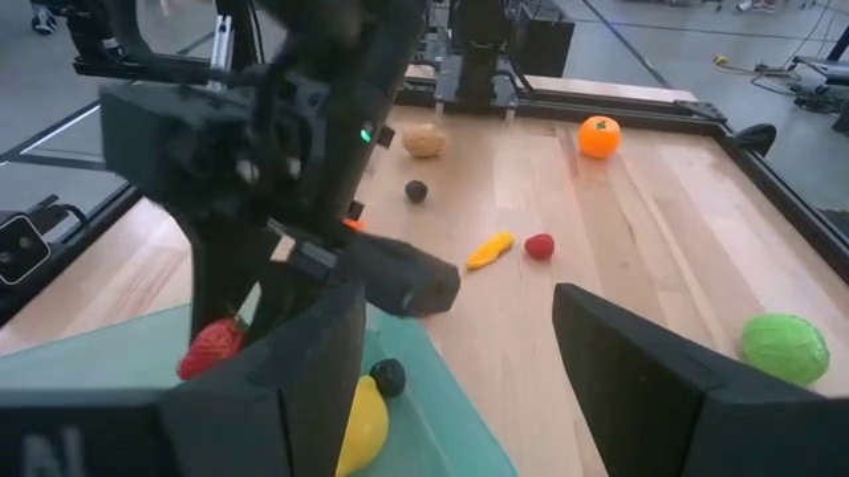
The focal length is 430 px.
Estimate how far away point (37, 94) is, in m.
2.45
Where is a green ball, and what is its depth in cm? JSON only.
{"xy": [783, 343], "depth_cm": 30.6}
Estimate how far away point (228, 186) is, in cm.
15.7
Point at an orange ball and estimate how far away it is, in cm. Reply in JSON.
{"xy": [600, 134], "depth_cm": 54.3}
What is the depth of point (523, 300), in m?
0.37
